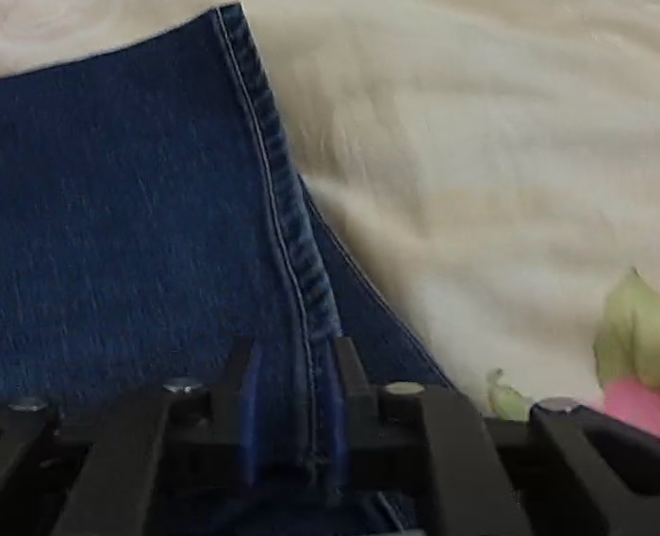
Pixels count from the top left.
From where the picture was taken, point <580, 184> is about 246 mm away.
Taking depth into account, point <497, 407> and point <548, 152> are 103 mm apart.
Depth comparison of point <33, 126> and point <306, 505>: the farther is point <33, 126>.
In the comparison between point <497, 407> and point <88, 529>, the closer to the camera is point <88, 529>.
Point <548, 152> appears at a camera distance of 255 mm.
